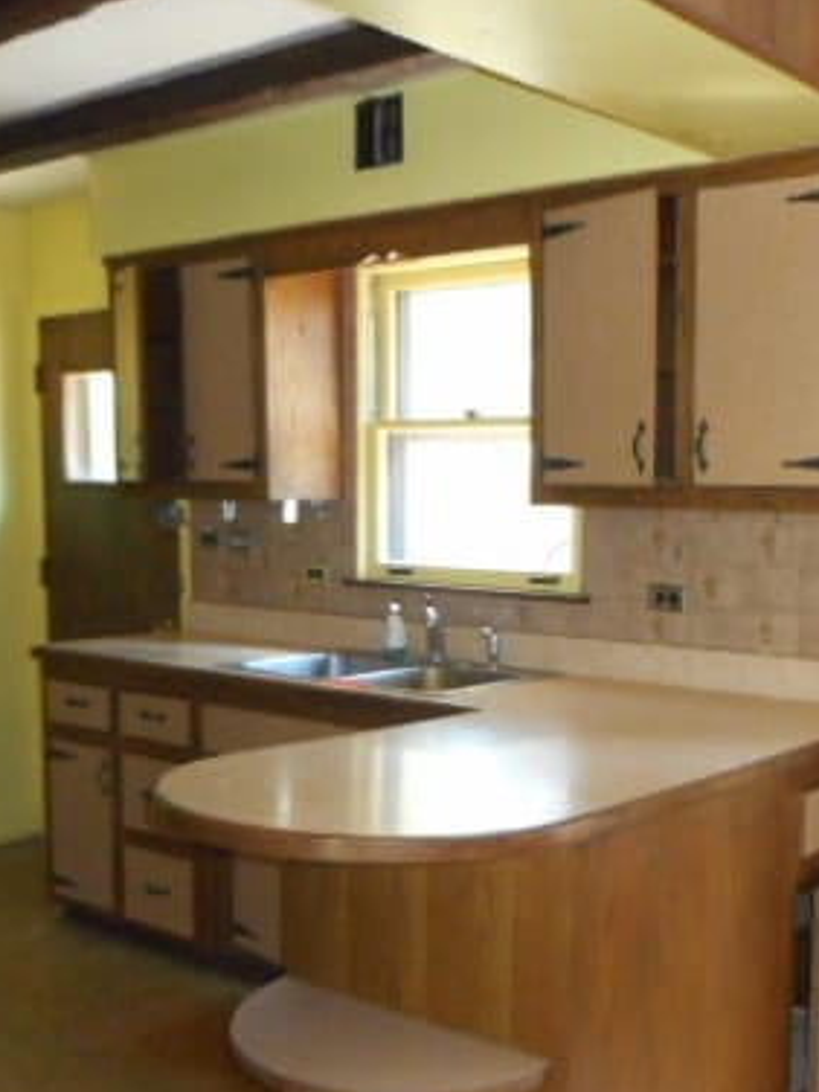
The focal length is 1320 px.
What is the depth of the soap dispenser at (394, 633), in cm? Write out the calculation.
Endpoints: (396, 600), (396, 659)
Real span ≈ 17.7 cm
Apparent span = 659 - 600 = 59 px
Depth = focal length × real span / apparent span = 1320 × 17.7 / 59 = 396.0 cm
